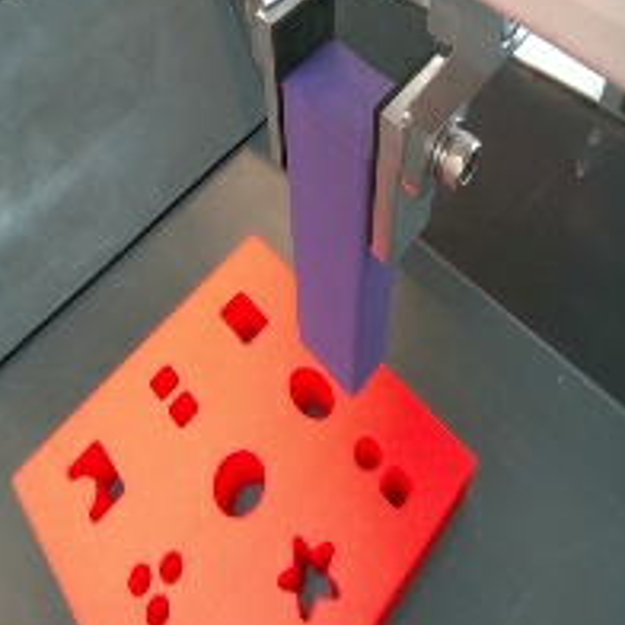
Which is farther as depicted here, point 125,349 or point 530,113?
point 125,349

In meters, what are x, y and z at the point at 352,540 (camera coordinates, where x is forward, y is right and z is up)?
(0.309, 0.025, -0.105)

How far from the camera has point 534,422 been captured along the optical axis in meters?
0.382

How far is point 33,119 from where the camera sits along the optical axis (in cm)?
46.0

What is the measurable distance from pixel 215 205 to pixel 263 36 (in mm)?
394

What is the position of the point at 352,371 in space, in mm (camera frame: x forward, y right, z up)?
(186, 15, -16)

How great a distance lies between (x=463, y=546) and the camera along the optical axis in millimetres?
349

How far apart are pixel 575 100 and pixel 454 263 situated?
0.152m

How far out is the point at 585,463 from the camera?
1.198 ft

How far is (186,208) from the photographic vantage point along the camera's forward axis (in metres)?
0.510

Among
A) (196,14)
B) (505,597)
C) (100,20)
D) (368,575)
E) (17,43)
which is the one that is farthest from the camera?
(196,14)

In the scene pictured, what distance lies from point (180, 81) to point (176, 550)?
36.2cm

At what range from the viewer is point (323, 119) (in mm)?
125

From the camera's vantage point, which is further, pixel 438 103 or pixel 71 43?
pixel 71 43

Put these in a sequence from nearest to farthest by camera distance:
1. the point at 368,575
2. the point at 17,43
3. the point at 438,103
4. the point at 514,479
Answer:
the point at 438,103, the point at 368,575, the point at 514,479, the point at 17,43

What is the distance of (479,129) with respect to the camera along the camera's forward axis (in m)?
0.384

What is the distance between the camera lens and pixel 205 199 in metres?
0.513

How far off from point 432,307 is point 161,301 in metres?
0.246

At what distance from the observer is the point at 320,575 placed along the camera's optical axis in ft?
1.106

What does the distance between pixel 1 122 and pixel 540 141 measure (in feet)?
1.511

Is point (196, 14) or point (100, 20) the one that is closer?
point (100, 20)

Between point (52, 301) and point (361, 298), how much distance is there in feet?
1.304

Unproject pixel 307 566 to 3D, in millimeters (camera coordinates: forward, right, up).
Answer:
(339, -3, -128)
